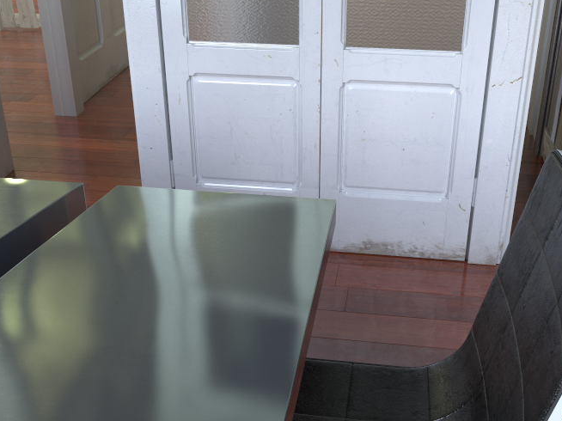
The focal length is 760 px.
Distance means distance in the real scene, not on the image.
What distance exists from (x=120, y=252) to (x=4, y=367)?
35 centimetres

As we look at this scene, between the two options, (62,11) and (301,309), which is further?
(62,11)

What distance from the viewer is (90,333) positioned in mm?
1183

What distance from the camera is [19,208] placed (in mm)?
1568

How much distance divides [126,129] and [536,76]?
201cm

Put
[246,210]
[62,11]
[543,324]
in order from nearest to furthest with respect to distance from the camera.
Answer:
[543,324]
[246,210]
[62,11]

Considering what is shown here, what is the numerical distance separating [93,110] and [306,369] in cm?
295

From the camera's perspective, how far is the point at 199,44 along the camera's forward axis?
2443mm

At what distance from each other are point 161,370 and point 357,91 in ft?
4.99

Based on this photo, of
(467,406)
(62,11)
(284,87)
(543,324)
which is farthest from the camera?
(62,11)

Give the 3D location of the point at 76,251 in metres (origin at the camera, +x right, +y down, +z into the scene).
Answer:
(-0.38, 0.08, 1.41)

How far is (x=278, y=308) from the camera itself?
4.06ft

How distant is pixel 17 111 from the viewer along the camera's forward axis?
404cm

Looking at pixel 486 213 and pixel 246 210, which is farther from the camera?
pixel 486 213

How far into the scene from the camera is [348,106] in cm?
246

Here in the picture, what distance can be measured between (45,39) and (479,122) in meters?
2.35

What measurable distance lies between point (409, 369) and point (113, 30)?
362cm

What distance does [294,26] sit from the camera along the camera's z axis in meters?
2.37

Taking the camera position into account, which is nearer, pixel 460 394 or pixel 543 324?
pixel 543 324

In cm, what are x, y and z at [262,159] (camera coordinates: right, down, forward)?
(-6, -17, 259)

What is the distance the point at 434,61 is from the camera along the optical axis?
233 centimetres

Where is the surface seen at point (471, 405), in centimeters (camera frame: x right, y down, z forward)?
(31, 32, 122)

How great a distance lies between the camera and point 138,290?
1.29 metres
